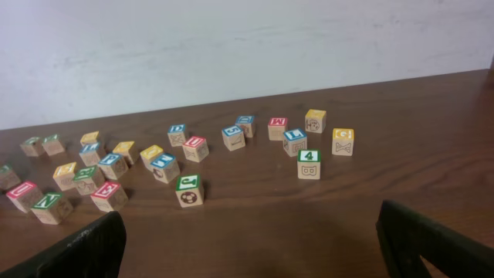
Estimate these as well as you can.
Input: If a strip of tape covers one side edge of the picture far enough to hide the cube seen at (189,190) but not the block seen at (110,199), which edge is it on: right or left?
Output: right
Input: If the cube seen at (189,190) were pushed straight toward the block seen at (110,199), which way would it move from the camera's view, right or left?
Output: left
